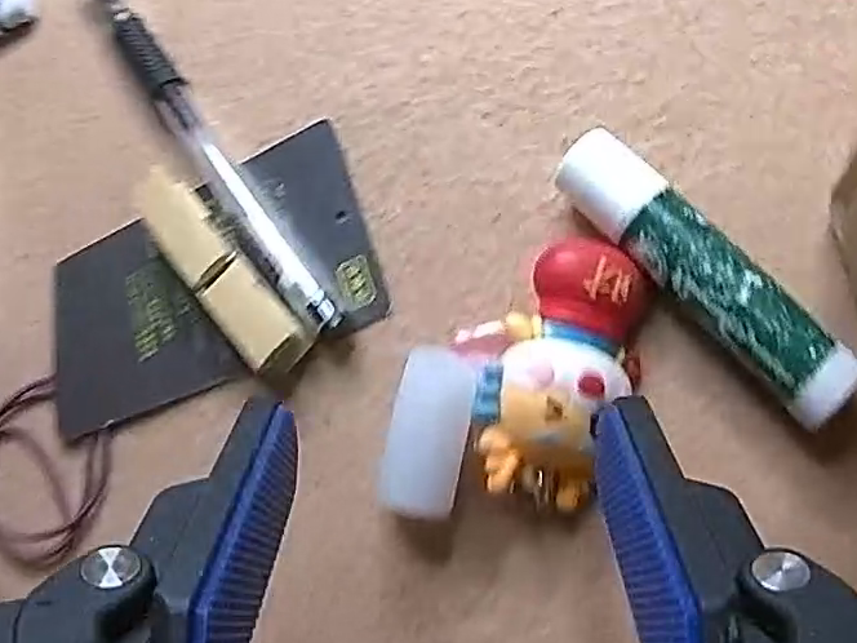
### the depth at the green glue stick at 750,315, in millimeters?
134 mm.

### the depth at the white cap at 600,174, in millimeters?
150 mm.

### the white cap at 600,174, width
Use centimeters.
2 cm.

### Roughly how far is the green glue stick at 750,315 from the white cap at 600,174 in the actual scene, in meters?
0.04 m.

